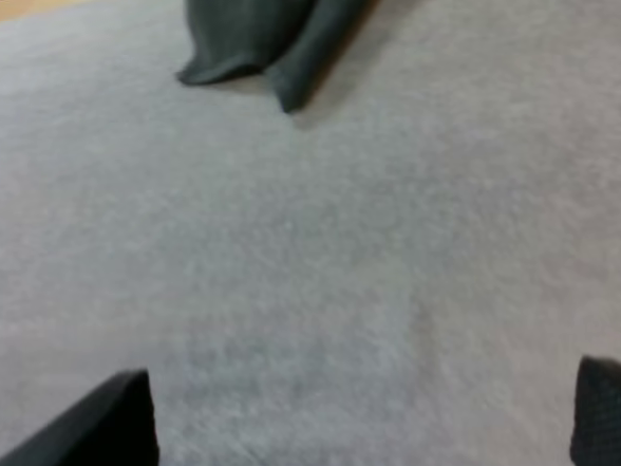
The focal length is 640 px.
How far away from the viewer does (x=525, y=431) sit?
0.897ft

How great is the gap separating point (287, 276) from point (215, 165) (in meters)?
0.11

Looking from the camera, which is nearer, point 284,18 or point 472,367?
point 472,367

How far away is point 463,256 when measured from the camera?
334mm

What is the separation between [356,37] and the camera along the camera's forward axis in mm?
449

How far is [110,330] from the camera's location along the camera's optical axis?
0.37 meters

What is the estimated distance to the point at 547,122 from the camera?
0.36m

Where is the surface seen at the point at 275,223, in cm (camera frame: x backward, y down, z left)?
(-38.0, -0.6, 2.1)

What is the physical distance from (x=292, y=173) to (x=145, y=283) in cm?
11.0

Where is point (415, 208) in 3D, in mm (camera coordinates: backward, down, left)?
(-357, -14, -58)

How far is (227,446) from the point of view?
0.31 metres

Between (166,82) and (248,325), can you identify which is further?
(166,82)

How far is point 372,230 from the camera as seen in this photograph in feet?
1.17

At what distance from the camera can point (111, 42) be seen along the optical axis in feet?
1.78

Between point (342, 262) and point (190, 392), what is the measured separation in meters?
0.10

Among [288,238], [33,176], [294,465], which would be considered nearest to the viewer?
[294,465]

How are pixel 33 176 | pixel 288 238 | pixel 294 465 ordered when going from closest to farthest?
pixel 294 465
pixel 288 238
pixel 33 176

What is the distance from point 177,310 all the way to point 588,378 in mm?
294

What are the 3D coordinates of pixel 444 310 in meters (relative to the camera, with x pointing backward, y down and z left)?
(-0.322, 0.039, -0.067)

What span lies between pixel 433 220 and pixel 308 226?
7.1 centimetres

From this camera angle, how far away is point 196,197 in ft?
1.35

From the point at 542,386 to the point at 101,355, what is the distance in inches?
9.20
